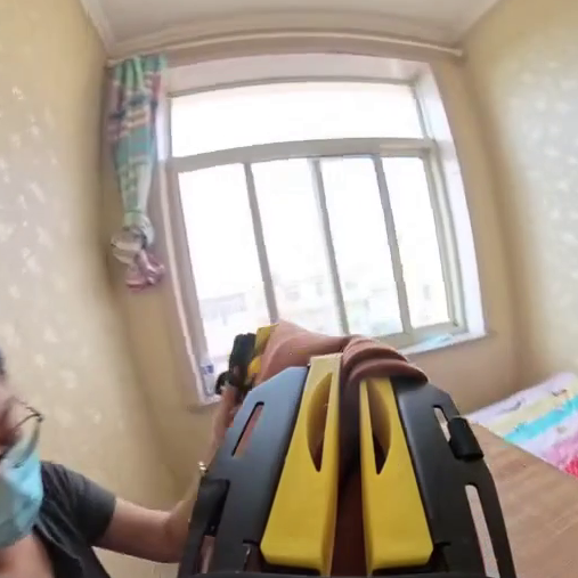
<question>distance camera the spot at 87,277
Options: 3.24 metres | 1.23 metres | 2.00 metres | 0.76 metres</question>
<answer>1.23 metres</answer>
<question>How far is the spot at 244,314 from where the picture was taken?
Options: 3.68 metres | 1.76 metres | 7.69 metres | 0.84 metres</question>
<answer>1.76 metres</answer>
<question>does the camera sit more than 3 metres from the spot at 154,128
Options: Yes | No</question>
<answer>No</answer>
